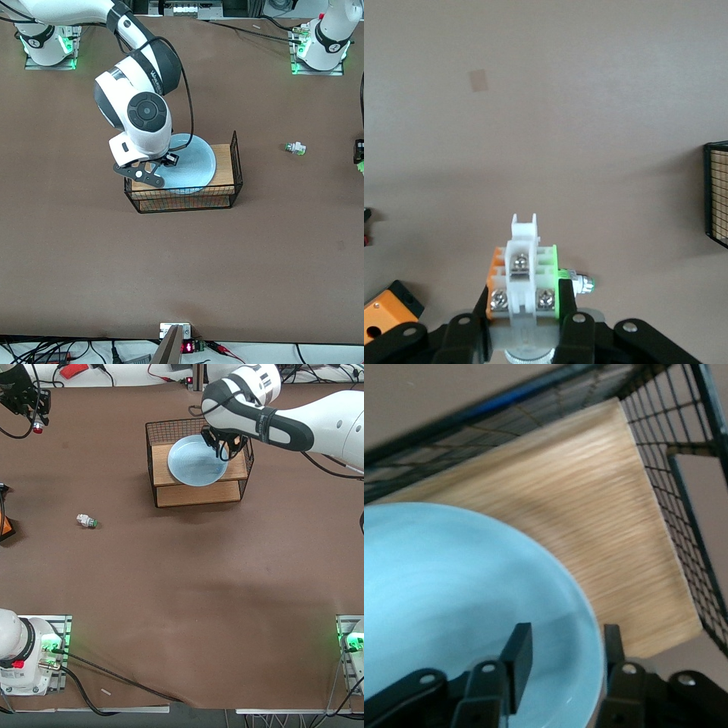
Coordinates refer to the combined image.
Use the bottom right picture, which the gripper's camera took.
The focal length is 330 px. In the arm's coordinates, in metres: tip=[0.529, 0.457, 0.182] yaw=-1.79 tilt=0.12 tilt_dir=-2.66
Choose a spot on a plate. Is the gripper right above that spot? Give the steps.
Plate: pixel (444, 591)
Where the gripper would land: (568, 625)
Gap right in the picture ≈ -0.067 m
Gap up in the picture ≈ 0.021 m
Picture right, in the arm's axes = (cos(yaw), sin(yaw)) = (cos(-1.79), sin(-1.79)) = (-0.217, -0.976)
Picture up, in the arm's axes = (-sin(yaw), cos(yaw)) = (0.976, -0.217)
Move = gap right × picture right + gap up × picture up = -0.067 × (-0.217, -0.976) + 0.021 × (0.976, -0.217) = (0.035, 0.061) m
Target = tip + move = (0.529, 0.457) + (0.035, 0.061) = (0.564, 0.518) m
Length of the move = √(0.035² + 0.061²) = 0.070 m
Lined up (within 0.02 m)? 0.070 ≥ 0.02, so no
